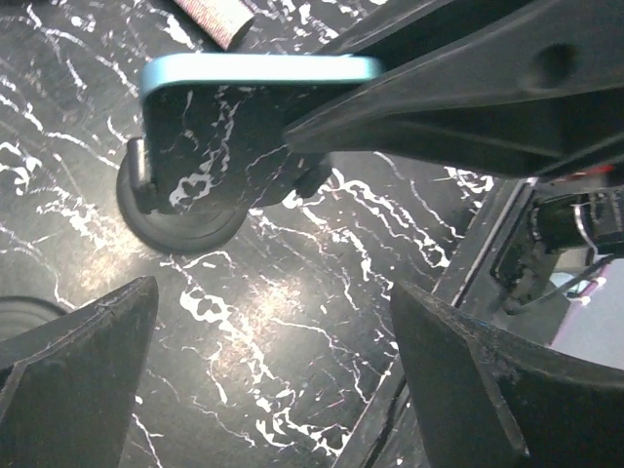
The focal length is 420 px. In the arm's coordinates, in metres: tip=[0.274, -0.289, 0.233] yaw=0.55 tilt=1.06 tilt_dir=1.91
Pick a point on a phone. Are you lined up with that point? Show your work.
Phone: at (221, 99)
Spot straight below the gripper: (184, 293)
Offset right in the image ≈ -0.028 m (as if seen from straight overhead; perspective puts the point's pixel right of the landing spot)
Offset up in the image ≈ 0.049 m
Image right, in the arm's axes = (cos(yaw), sin(yaw)) = (cos(0.55), sin(0.55)) = (0.853, 0.523)
Image up, in the arm's axes = (-sin(yaw), cos(yaw)) = (-0.523, 0.853)
Move = offset right × image right + offset up × image up = -0.028 × (0.853, 0.523) + 0.049 × (-0.523, 0.853) = (-0.050, 0.027) m
Target = tip + move = (0.274, -0.289) + (-0.050, 0.027) = (0.224, -0.262) m
Distance to move = √((-0.050)² + 0.027²) = 0.057 m
Lined up (within 0.02 m)? 0.057 ≥ 0.02, so no
